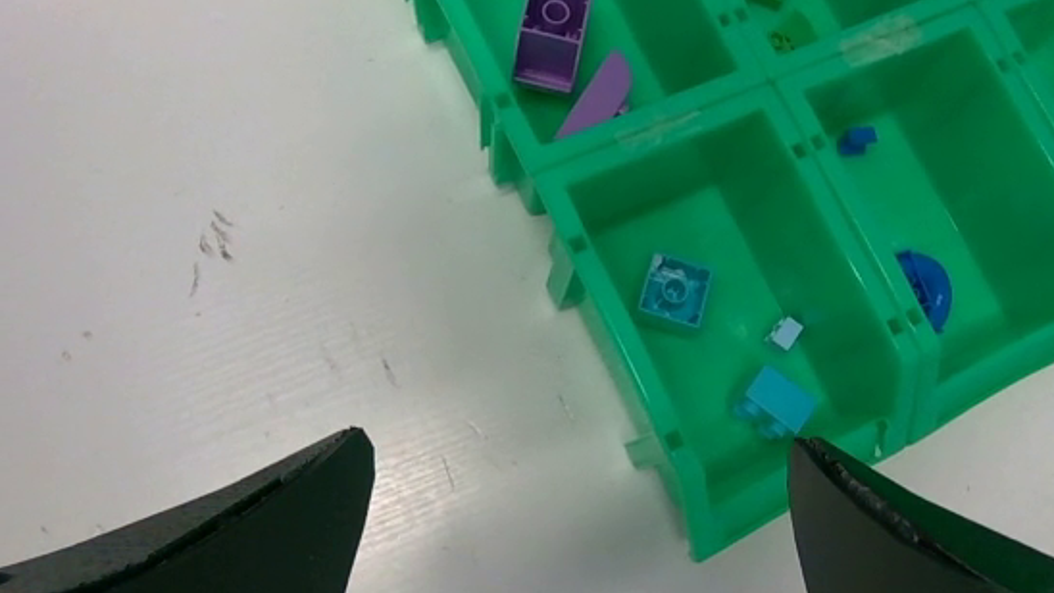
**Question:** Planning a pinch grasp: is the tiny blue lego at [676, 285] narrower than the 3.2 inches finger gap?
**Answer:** yes

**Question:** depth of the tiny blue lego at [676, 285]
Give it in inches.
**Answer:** 15.0 inches

